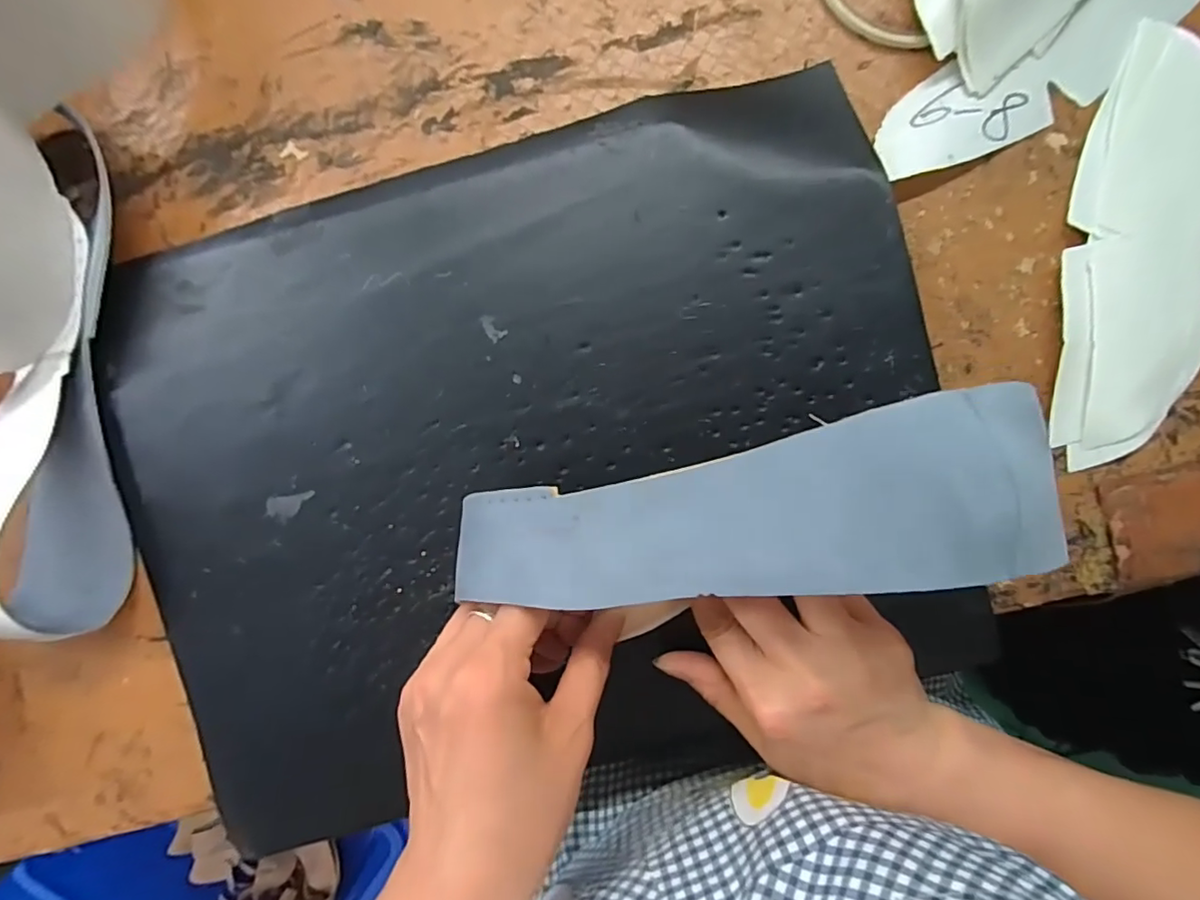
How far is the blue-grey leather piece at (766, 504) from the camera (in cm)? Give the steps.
Edges: (457, 562), (1056, 477)
Actual size ≈ 22.7 cm
Size in pixels = √((1056 - 457)² + (562 - 477)²) = 605 px
Focal length ≈ 560 px
Depth = focal length × actual size / size in pixels = 560 × 22.7 / 605 = 21.0 cm
